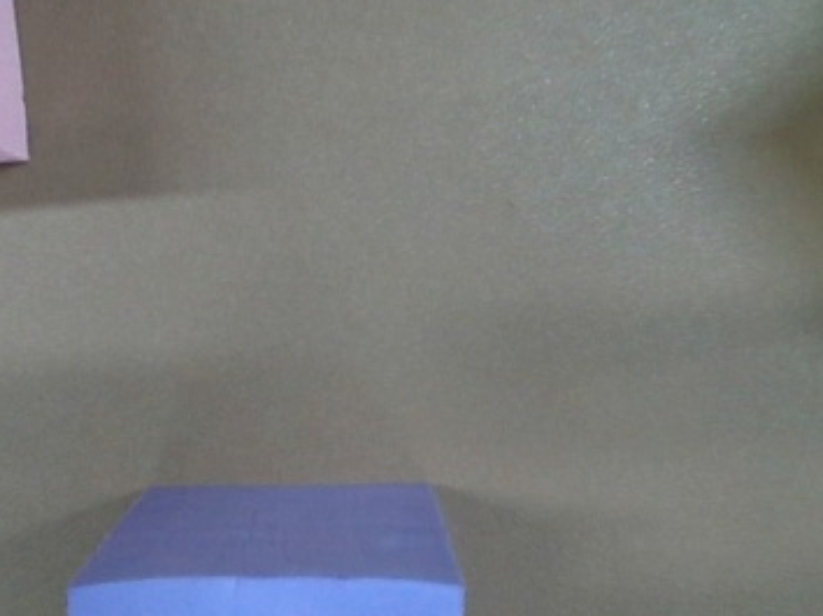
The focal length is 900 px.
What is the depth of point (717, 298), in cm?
18.6
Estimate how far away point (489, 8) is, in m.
0.181
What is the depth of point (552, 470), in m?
0.189
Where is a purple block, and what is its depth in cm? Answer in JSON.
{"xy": [305, 598], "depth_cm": 13.0}
